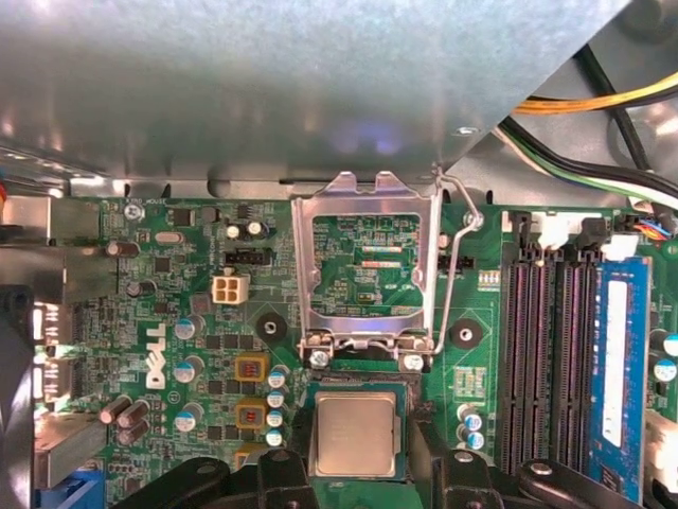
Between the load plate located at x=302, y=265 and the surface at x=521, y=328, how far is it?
8.4cm.

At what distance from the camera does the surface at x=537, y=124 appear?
16.7cm.

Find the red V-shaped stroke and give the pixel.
Not in frame.

